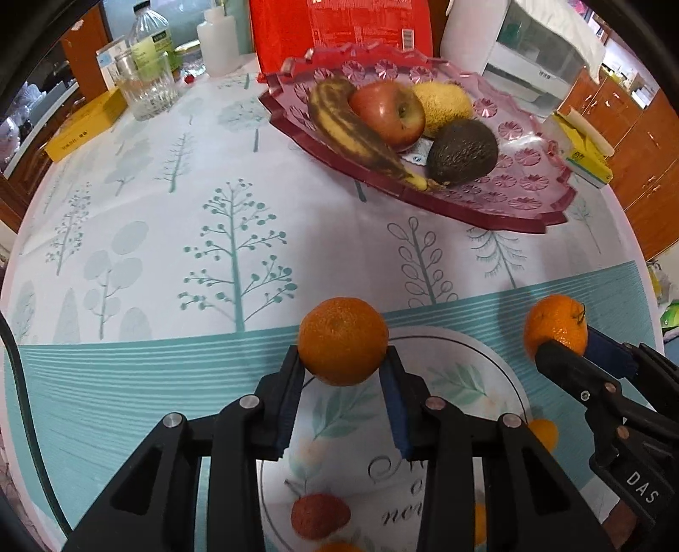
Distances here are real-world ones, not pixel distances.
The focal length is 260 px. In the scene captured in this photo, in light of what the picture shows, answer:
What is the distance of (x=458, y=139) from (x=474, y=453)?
0.677 feet

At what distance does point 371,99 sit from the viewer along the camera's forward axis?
0.529 ft

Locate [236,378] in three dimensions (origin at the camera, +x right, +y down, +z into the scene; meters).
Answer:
(-0.062, 0.055, 0.144)

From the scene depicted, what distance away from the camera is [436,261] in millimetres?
181

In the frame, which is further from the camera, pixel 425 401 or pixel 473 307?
pixel 473 307

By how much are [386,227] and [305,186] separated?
72mm

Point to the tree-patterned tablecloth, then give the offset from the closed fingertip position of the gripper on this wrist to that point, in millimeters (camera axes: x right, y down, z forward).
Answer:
(170, 238), offset (-132, -74, 43)

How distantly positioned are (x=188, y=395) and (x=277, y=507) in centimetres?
9.1

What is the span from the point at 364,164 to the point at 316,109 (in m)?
0.06

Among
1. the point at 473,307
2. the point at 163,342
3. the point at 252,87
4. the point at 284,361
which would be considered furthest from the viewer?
the point at 252,87

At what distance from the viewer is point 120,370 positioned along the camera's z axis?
0.14 m

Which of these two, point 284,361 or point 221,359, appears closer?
point 284,361

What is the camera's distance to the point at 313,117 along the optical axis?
0.16 m

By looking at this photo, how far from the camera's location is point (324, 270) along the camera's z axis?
17.2 cm

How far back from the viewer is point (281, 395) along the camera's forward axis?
3.29 inches

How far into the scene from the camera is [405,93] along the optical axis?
0.16m

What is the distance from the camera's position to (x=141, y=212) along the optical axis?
181 millimetres

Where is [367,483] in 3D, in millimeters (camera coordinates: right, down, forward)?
(18, 118, 126)

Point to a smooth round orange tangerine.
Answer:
[343,341]
